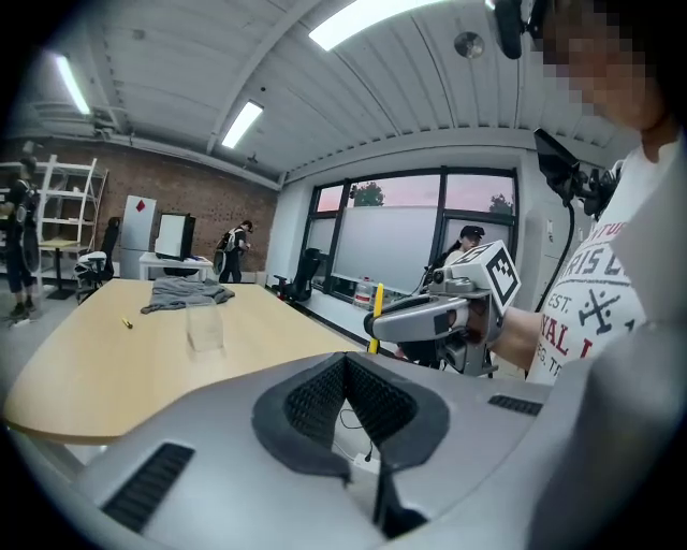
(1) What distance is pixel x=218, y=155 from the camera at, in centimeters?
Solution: about 249.2 centimeters
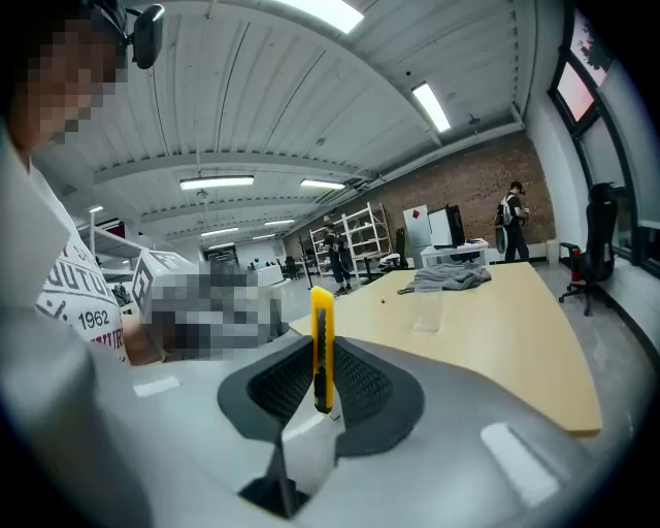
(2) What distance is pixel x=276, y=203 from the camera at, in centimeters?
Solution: about 454.7 centimeters
